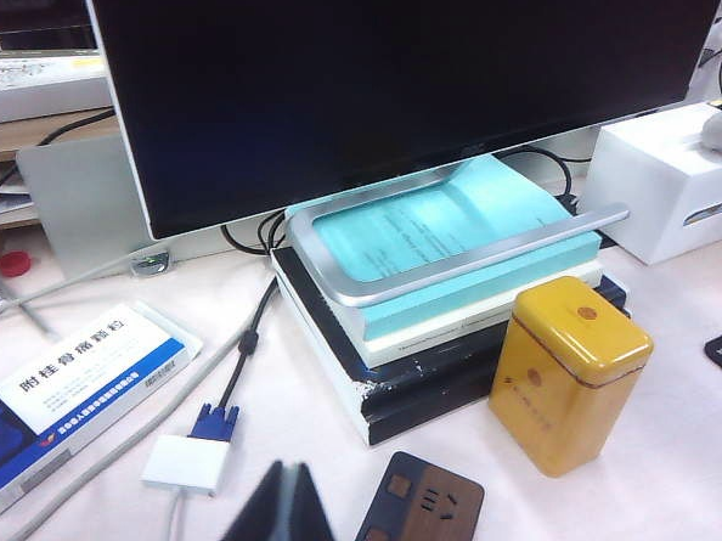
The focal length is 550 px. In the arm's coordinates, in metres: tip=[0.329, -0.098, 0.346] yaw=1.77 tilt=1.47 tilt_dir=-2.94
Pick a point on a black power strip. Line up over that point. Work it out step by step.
Black power strip: pixel (421, 503)
Spot straight below the gripper: below the image
Error right in the image: about 0.048 m
Error up in the image: about 0.161 m
Image right, in the arm's axes = (cos(yaw), sin(yaw)) = (cos(1.77), sin(1.77)) = (-0.198, 0.980)
Image up, in the arm's axes = (-sin(yaw), cos(yaw)) = (-0.980, -0.198)
Move = error right * image right + error up * image up = 0.048 * (-0.198, 0.980) + 0.161 * (-0.980, -0.198) = (-0.167, 0.015) m
Goal = tip + move = (0.329, -0.098) + (-0.167, 0.015) = (0.162, -0.083) m
Distance to move = sqrt((-0.167)^2 + 0.015^2) = 0.168 m
Lined up before moving (within 0.02 m)? 0.168 >= 0.02, so no
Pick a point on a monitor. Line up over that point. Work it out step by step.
Monitor: pixel (383, 66)
Spot straight below the gripper: below the image
Error right in the image: about 0.033 m
Error up in the image: about 0.331 m
Image right, in the arm's axes = (cos(yaw), sin(yaw)) = (cos(1.77), sin(1.77)) = (-0.198, 0.980)
Image up, in the arm's axes = (-sin(yaw), cos(yaw)) = (-0.980, -0.198)
Move = error right * image right + error up * image up = 0.033 * (-0.198, 0.980) + 0.331 * (-0.980, -0.198) = (-0.331, -0.033) m
Goal = tip + move = (0.329, -0.098) + (-0.331, -0.033) = (-0.002, -0.131) m
Distance to move = sqrt((-0.331)^2 + (-0.033)^2) = 0.333 m
Lined up before moving (within 0.02 m)? 0.333 >= 0.02, so no
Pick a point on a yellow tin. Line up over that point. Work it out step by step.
Yellow tin: pixel (567, 370)
Spot straight below the gripper: below the image
Error right in the image: about 0.147 m
Error up in the image: about 0.205 m
Image right, in the arm's axes = (cos(yaw), sin(yaw)) = (cos(1.77), sin(1.77)) = (-0.198, 0.980)
Image up, in the arm's axes = (-sin(yaw), cos(yaw)) = (-0.980, -0.198)
Move = error right * image right + error up * image up = 0.147 * (-0.198, 0.980) + 0.205 * (-0.980, -0.198) = (-0.230, 0.103) m
Goal = tip + move = (0.329, -0.098) + (-0.230, 0.103) = (0.099, 0.005) m
Distance to move = sqrt((-0.230)^2 + 0.103^2) = 0.252 m
Lined up before moving (within 0.02 m)? 0.252 >= 0.02, so no
